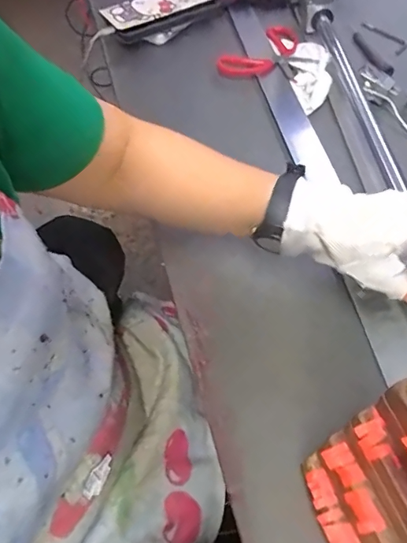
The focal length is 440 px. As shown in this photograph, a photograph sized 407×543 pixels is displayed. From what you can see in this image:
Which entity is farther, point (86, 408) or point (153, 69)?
point (153, 69)

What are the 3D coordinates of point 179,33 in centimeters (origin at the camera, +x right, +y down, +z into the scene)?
(-3.4, -33.5, 61.2)

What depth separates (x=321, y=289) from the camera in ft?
1.30

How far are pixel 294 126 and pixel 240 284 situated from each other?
22.3 cm

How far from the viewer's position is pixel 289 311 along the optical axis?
1.285 ft

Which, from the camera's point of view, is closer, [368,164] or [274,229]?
[274,229]

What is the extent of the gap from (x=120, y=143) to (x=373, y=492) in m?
0.30

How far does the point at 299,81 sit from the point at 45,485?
51.8 centimetres

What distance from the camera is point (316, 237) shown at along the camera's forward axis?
1.064ft

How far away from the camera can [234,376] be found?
36.6cm

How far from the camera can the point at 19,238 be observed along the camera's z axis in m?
0.26

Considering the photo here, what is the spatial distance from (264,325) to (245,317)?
18 mm

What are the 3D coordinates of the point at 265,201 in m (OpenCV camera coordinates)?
(0.048, -0.054, 0.332)

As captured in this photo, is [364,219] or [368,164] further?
[368,164]

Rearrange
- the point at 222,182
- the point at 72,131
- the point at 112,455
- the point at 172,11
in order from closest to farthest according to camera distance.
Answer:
the point at 72,131
the point at 222,182
the point at 112,455
the point at 172,11

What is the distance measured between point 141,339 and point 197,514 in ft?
0.66

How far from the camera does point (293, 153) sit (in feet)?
1.61

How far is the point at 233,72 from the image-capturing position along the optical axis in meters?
0.57

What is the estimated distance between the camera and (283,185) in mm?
346

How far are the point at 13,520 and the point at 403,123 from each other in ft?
1.73

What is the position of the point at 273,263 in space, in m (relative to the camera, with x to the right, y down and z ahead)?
(0.067, -0.008, 0.416)

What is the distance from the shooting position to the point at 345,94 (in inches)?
20.61

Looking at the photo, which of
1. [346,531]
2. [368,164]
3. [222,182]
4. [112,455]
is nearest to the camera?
[346,531]
